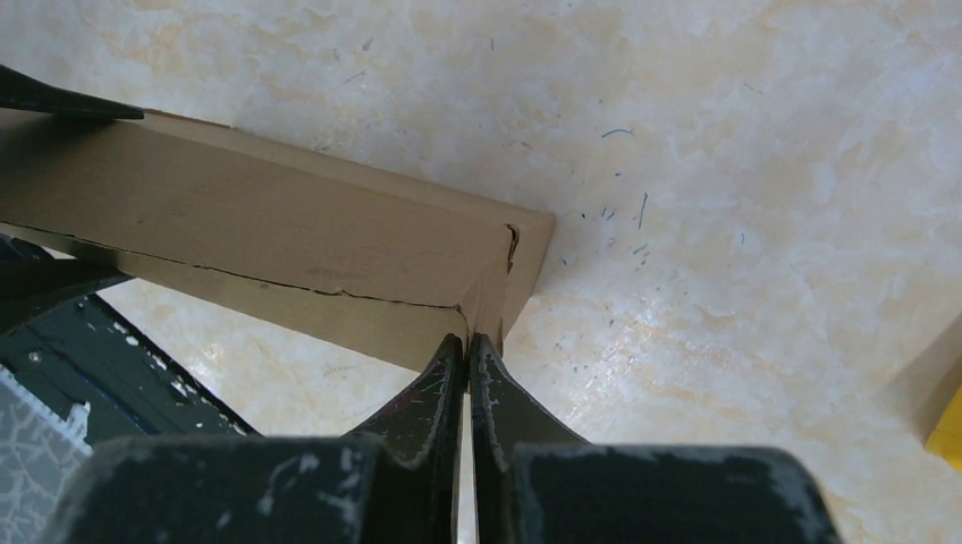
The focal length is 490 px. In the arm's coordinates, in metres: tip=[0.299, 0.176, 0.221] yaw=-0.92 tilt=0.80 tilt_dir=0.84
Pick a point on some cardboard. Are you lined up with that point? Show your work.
Cardboard: at (382, 261)
Spot straight below the gripper: (527, 280)
Offset right in the picture ≈ -0.025 m
Offset up in the picture ≈ 0.024 m
Picture right, in the arm's axes = (cos(yaw), sin(yaw)) = (cos(-0.92), sin(-0.92)) = (0.606, -0.796)
Picture up, in the arm's axes = (-sin(yaw), cos(yaw)) = (0.796, 0.606)
Move = offset right × picture right + offset up × picture up = -0.025 × (0.606, -0.796) + 0.024 × (0.796, 0.606) = (0.004, 0.034) m
New position = tip + move = (0.299, 0.176) + (0.004, 0.034) = (0.303, 0.210) m
Distance to move = √(0.004² + 0.034²) = 0.034 m
Lined up (within 0.02 m)? 0.034 ≥ 0.02, so no
